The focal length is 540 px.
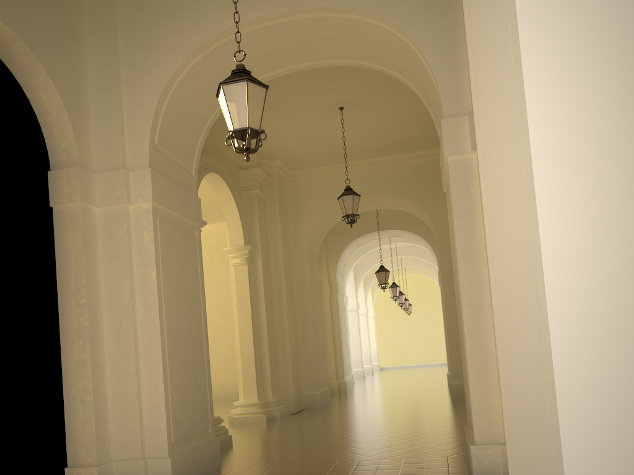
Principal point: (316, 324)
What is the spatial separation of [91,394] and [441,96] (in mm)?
5268

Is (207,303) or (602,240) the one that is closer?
(602,240)

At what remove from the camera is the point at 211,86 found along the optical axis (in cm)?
746

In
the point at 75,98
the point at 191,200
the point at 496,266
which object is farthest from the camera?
the point at 191,200

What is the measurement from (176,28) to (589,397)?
7.01m

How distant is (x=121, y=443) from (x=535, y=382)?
588 centimetres

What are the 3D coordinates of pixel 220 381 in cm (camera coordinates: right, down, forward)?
(-362, 217, 2028)

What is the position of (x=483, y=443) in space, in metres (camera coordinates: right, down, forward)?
(1.78, 1.28, 5.81)

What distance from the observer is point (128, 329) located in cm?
665

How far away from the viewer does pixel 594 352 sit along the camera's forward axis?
1464mm

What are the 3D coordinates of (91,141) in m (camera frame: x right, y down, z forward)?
(-2.84, -2.30, 6.82)

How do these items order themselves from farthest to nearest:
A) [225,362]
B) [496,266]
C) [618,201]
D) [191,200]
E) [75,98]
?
[225,362]
[191,200]
[75,98]
[496,266]
[618,201]

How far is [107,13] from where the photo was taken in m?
6.85

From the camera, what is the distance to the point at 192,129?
25.3 feet

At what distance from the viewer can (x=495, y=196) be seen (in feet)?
7.69

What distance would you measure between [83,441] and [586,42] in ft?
21.0

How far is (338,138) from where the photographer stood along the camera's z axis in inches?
510

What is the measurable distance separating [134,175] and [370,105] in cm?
630

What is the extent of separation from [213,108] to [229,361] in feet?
43.6

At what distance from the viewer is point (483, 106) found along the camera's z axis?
8.06 ft

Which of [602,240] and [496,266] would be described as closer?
[602,240]

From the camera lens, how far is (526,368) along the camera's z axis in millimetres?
1942

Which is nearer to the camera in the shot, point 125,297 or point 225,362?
point 125,297
